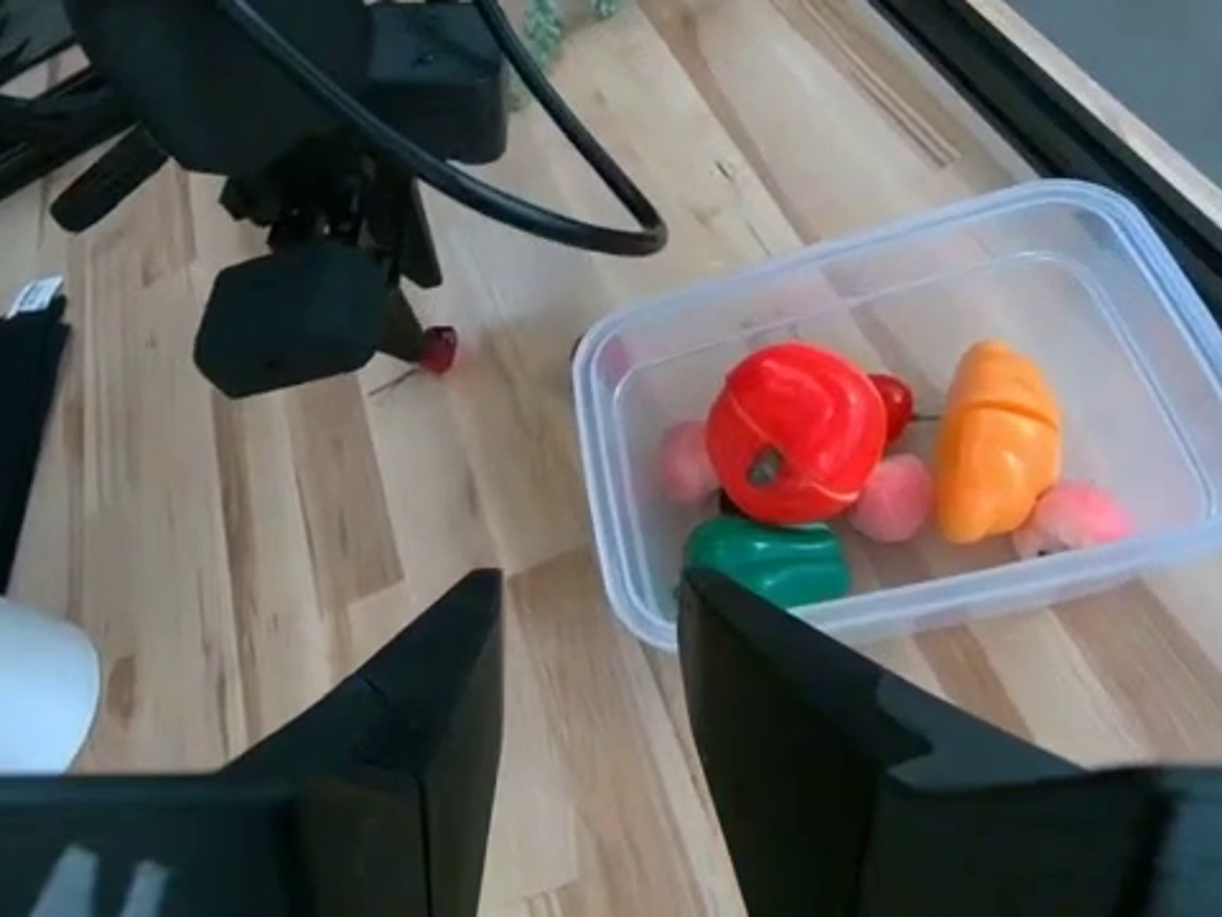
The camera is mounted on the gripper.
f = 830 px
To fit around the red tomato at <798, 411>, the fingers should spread 53 mm.
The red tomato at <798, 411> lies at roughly 263 mm from the camera.
